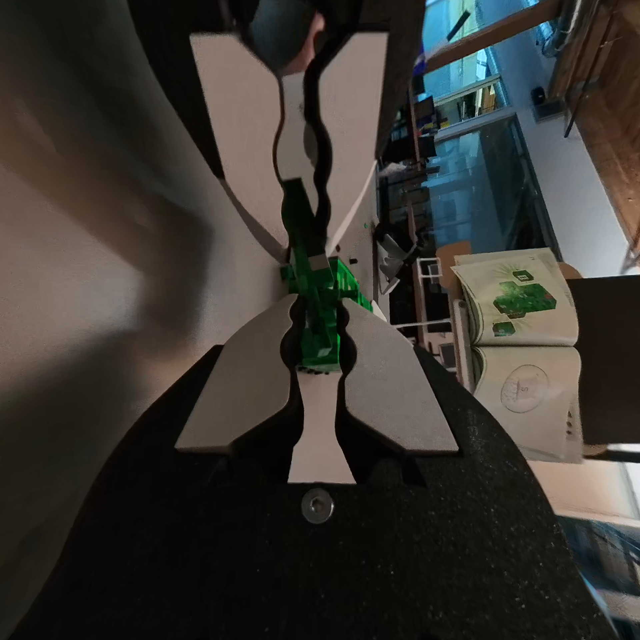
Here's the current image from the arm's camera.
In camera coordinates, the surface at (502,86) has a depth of 478.5 cm.
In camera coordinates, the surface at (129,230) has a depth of 12.3 cm.
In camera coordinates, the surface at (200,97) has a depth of 9.1 cm.
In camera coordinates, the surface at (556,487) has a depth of 285.8 cm.
